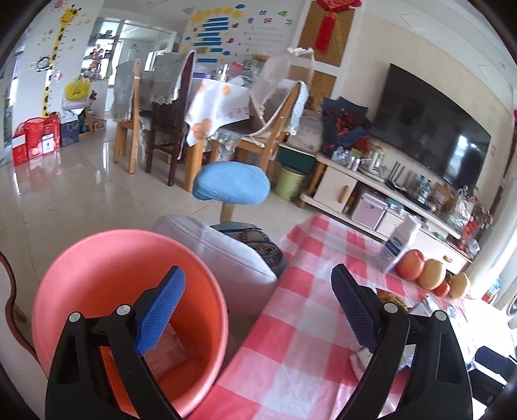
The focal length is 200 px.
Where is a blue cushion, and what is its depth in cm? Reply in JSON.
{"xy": [230, 183], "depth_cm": 58.9}
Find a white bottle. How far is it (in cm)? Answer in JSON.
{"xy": [403, 236], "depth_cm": 32.8}
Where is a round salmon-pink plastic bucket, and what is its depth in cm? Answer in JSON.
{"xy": [105, 271], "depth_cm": 19.0}
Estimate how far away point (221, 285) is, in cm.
30.0
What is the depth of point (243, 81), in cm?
107.9
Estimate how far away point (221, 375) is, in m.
0.149
